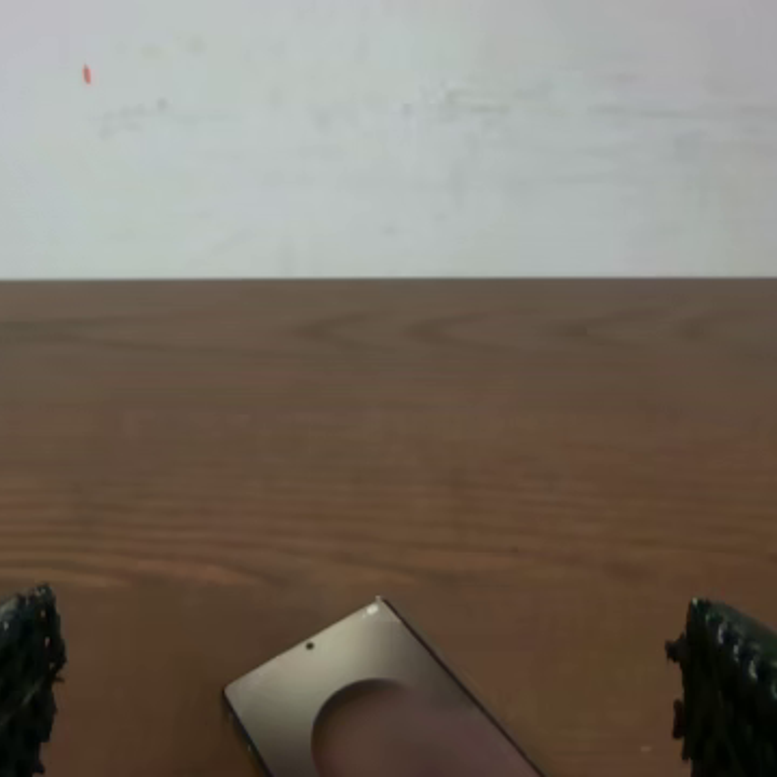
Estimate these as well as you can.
In gripper coordinates, the vertical delta from the gripper's pointing axis to the phone is 0.14 m down.
Along the gripper's pointing direction, the phone lies ahead of the fingertips by 0.11 m.
Relative to my fingers, the phone is on my left.
